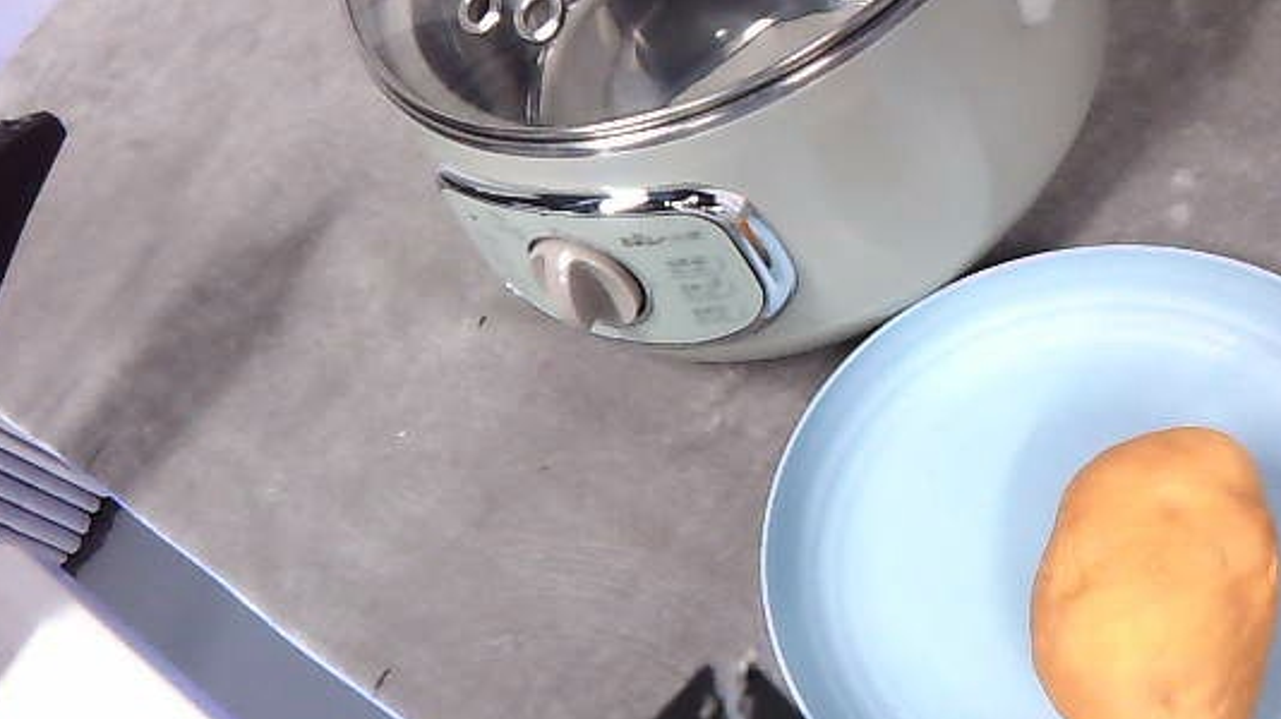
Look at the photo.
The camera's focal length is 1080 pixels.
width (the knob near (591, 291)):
39 mm
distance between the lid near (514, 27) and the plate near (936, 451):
213 mm
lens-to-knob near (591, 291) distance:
343 mm
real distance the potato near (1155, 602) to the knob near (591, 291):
190 mm
